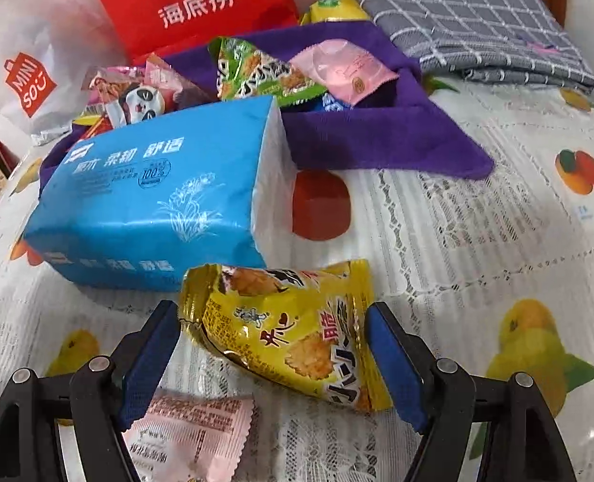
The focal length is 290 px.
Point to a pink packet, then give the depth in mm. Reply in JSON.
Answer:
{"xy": [196, 438], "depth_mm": 90}

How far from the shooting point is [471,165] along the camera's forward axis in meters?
0.152

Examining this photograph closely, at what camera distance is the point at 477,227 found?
13.9 cm

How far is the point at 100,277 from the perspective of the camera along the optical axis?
144mm

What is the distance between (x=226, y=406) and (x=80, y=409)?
6.7 cm

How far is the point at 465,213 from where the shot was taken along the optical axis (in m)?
0.145

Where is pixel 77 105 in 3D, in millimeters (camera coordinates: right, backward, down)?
(-310, -299, -192)

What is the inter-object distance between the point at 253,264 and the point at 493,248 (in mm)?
123

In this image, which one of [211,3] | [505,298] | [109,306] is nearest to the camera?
[505,298]

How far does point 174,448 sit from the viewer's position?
0.085 meters

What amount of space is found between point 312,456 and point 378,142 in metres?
0.161

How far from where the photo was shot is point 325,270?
0.122 m

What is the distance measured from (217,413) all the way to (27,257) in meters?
0.237

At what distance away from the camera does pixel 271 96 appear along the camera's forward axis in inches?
5.35

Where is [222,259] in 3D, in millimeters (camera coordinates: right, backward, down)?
(-29, -112, 7)

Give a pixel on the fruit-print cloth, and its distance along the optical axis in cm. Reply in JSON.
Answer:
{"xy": [482, 238], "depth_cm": 13.5}

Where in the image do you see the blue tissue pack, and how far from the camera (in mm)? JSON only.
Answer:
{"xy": [162, 195], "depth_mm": 105}

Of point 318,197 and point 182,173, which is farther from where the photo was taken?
point 318,197

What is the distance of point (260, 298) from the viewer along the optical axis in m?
0.093

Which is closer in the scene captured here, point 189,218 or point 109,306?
point 189,218

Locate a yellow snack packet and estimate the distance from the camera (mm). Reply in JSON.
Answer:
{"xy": [291, 333], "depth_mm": 92}
